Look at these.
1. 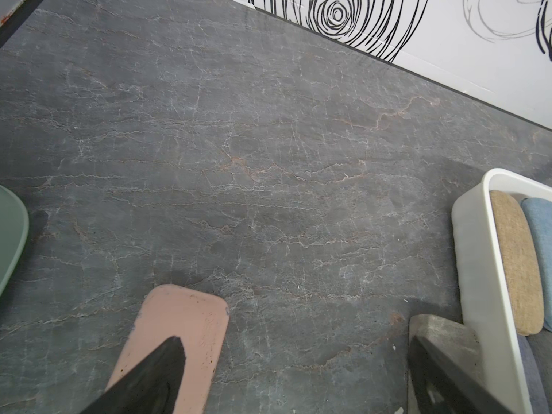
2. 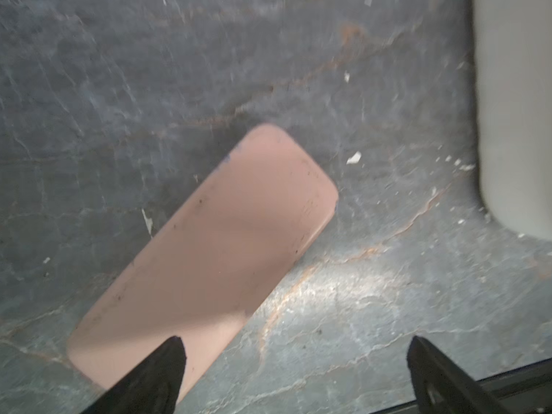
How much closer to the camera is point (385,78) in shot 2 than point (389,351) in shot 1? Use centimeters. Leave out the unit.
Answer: 8.3
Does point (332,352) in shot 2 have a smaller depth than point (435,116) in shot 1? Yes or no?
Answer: yes
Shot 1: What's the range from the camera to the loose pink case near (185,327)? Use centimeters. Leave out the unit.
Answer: 20.3
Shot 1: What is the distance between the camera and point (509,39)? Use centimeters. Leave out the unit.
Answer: 42.6
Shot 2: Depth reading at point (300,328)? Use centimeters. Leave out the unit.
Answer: 17.8
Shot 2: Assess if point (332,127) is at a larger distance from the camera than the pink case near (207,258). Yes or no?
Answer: yes
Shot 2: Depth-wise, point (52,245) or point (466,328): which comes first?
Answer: point (52,245)
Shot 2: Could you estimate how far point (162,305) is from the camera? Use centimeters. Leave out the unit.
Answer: 13.4
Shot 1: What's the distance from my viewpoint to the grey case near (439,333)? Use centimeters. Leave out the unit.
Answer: 24.0
